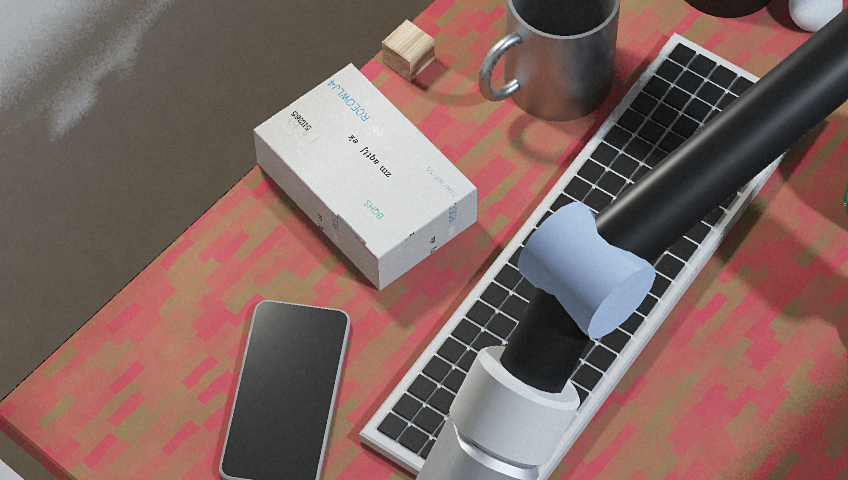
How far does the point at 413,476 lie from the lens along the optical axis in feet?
5.962

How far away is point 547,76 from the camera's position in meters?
1.926

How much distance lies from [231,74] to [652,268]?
4.036 feet

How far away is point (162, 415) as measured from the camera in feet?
6.052

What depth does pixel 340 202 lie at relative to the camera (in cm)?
188.2

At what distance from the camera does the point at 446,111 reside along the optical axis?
1.982 meters

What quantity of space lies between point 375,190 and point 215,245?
0.134m

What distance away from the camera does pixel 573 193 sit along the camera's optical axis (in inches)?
75.65

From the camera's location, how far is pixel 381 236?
1866 mm

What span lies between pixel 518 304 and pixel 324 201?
0.164m

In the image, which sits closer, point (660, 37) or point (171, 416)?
point (171, 416)

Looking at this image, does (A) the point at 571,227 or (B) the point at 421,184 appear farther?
(B) the point at 421,184

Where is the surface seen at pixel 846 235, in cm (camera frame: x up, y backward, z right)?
(0.3, -192.0, 32.3)

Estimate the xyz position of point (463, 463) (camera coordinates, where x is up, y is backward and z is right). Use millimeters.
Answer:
(-127, -1423, 22)

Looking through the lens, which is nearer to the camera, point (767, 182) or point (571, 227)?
point (571, 227)

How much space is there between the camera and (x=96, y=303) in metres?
2.641

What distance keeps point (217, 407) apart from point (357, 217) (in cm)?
17.5
